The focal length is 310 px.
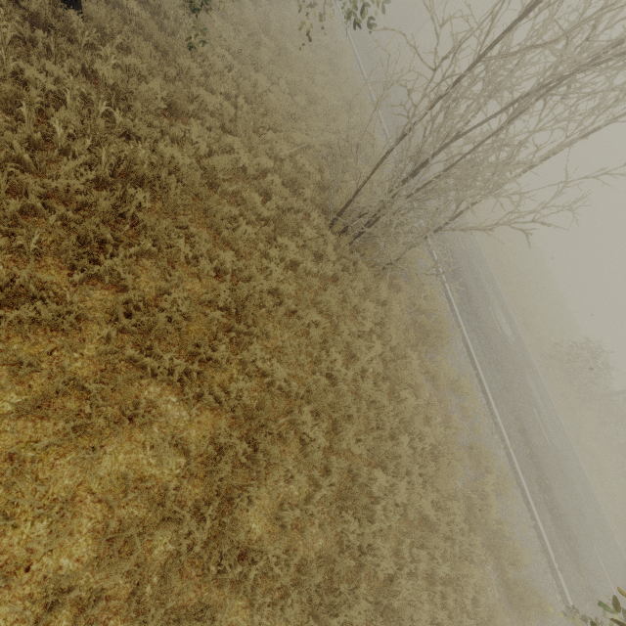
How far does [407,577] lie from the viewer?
6008 millimetres

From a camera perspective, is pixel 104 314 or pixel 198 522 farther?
pixel 104 314

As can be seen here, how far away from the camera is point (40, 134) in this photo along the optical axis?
522 centimetres

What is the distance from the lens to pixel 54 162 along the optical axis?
18.2 feet

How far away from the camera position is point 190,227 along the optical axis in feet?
21.3

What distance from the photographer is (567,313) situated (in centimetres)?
2892

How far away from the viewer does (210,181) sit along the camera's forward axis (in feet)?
23.2

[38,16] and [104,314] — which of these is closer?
[104,314]

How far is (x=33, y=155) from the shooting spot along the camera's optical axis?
16.9ft

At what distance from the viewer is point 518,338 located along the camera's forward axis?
16750mm

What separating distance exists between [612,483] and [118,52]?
2683cm

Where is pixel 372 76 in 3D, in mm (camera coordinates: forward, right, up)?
(20531, 3882, 15495)

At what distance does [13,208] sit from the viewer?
458 centimetres

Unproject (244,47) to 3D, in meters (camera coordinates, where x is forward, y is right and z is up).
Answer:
(10.34, -2.28, 8.77)

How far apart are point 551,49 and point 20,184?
8.85 m

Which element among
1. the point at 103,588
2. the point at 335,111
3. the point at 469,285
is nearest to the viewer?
the point at 103,588

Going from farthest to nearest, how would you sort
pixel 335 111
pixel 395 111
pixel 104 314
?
pixel 395 111 > pixel 335 111 > pixel 104 314

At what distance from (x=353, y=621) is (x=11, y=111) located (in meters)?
10.1

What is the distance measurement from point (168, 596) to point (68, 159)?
7.14m

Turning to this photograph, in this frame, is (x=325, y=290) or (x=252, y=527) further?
(x=325, y=290)

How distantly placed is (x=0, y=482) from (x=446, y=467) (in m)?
9.13

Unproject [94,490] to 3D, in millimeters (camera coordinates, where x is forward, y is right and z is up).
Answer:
(4082, -2851, -2315)
